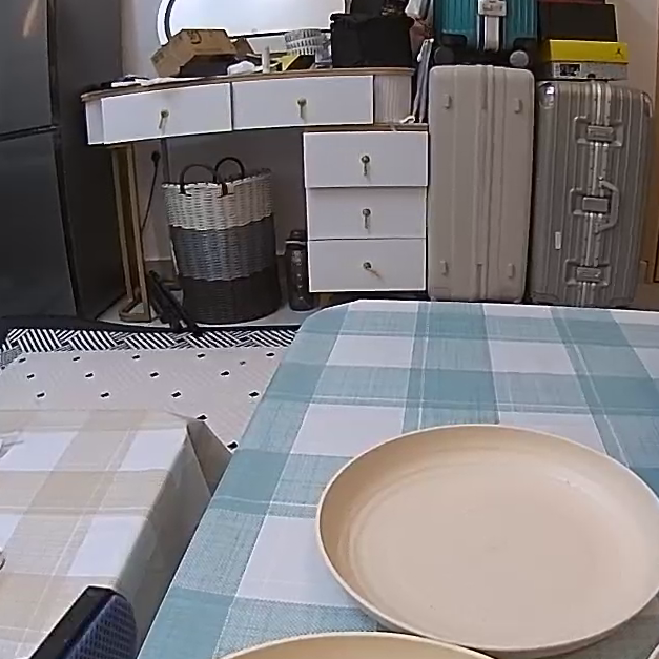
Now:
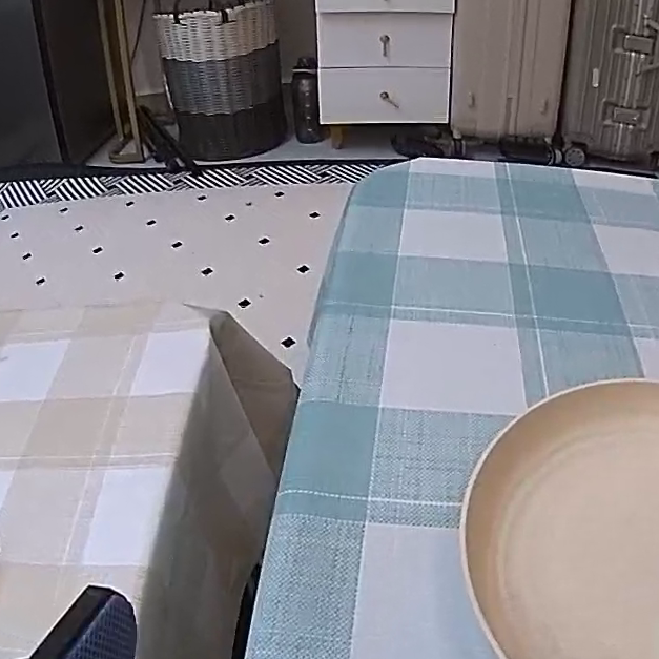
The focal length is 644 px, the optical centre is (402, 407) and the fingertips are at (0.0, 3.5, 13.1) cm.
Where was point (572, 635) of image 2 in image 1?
[408, 586]
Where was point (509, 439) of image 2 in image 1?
[369, 461]
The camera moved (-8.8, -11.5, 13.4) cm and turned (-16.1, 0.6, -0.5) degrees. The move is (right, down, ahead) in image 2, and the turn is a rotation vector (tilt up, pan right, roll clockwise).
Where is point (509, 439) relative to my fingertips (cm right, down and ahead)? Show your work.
Match in image 1: (369, 461)
Lens distortion: small
Without the rotation = (369, 461) rotated by (16.1, -0.6, 0.5) degrees = (362, 278)
Shift in y = 278 - 439 = -161 px
Pixels from centre = 278 - 407 = -129 px
Depth = (focal length * move down - pixels from centre * move ahead) / shift = (644 * (-11.5) - (-129) * 13.4) / (-161) = (-7406 - (-1728.6)) / (-161) = -5677.4 / (-161) = 35.3 cm
Right of the camera = (x - centre x) * depth / focal length = (509 - 402) * 35.3 / 644 = 5.9 cm
Down from the camera = (y - centre y) * depth / focal length = (439 - 407) * 35.3 / 644 = 1.8 cm
Offset = (right, down, depth) - fingertips = (5.9, 1.8, 35.3) - (0.0, 3.5, 13.1) = (5.9, -1.7, 22.2) cm
Between the fingers? no
